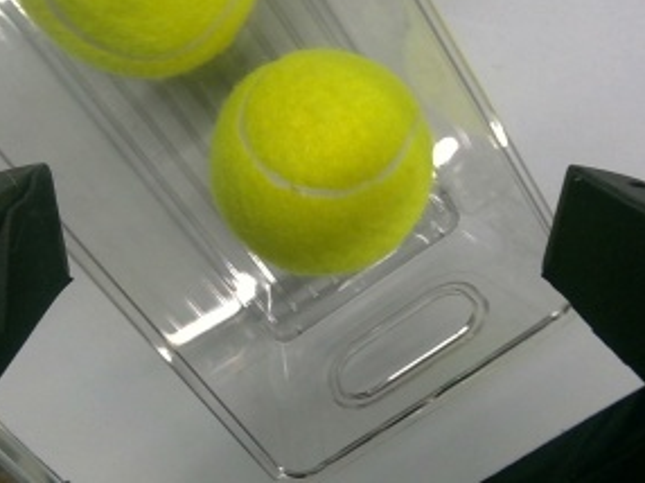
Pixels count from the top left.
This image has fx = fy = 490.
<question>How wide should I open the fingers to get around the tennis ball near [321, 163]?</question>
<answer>5.7 centimetres</answer>
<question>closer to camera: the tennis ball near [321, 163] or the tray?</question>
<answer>the tennis ball</answer>
